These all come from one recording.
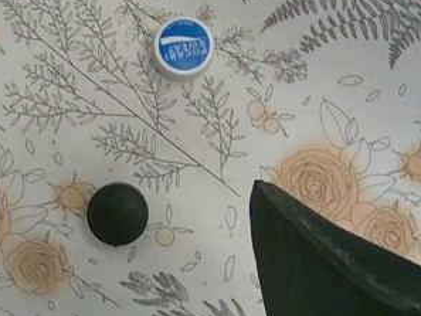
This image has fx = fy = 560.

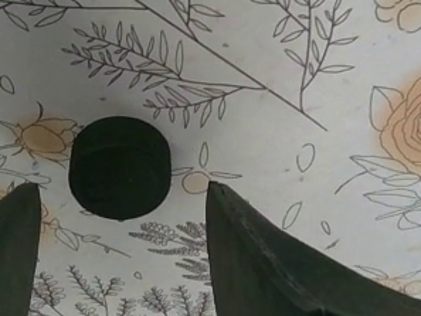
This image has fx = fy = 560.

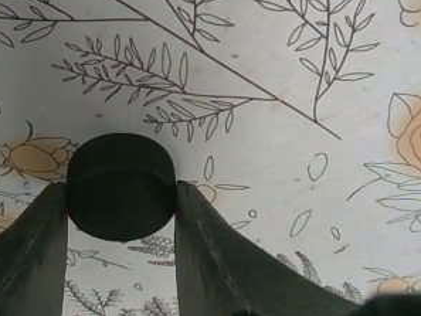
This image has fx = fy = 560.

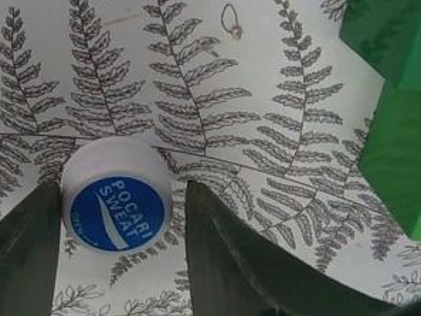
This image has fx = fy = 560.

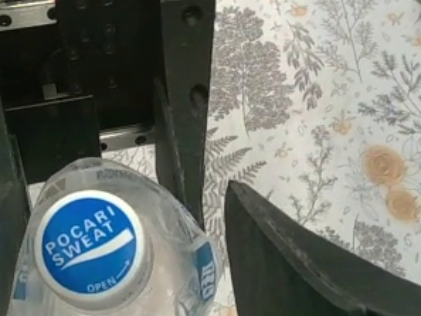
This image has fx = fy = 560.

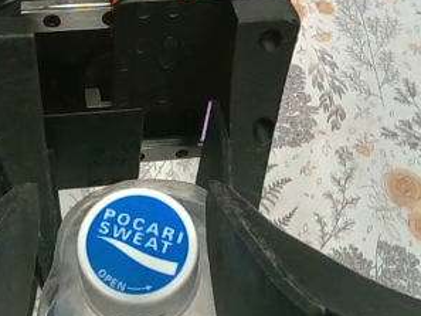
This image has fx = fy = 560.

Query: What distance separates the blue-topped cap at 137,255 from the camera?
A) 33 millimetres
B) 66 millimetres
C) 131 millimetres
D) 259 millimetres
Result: C)
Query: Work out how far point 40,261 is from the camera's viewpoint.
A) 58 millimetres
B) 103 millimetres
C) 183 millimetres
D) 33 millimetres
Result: C)
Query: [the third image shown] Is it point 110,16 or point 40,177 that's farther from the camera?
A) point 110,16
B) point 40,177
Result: B)
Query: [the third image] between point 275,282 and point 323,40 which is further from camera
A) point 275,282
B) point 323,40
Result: B)
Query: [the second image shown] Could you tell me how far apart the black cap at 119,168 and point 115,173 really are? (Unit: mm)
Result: 2 millimetres
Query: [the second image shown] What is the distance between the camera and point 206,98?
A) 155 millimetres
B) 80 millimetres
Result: A)
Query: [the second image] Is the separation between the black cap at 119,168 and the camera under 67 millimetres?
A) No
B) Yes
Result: A)
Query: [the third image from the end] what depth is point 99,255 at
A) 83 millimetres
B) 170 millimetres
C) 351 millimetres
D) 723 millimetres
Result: B)
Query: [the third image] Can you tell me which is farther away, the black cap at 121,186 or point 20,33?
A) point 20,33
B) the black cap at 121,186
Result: B)
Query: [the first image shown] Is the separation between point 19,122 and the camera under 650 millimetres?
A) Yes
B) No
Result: A)
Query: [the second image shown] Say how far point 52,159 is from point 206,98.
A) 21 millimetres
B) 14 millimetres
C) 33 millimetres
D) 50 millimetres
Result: D)
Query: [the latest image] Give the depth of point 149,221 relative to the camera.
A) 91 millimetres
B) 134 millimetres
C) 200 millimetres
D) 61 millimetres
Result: B)
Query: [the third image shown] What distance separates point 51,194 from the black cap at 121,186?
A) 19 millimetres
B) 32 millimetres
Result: A)
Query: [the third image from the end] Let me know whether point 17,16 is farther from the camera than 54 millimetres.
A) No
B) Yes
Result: B)
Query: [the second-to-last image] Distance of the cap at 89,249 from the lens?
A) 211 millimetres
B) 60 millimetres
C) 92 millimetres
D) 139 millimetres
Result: D)
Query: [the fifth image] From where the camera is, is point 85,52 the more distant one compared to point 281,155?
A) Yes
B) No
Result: B)
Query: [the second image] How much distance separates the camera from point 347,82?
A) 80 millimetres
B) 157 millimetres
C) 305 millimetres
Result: B)
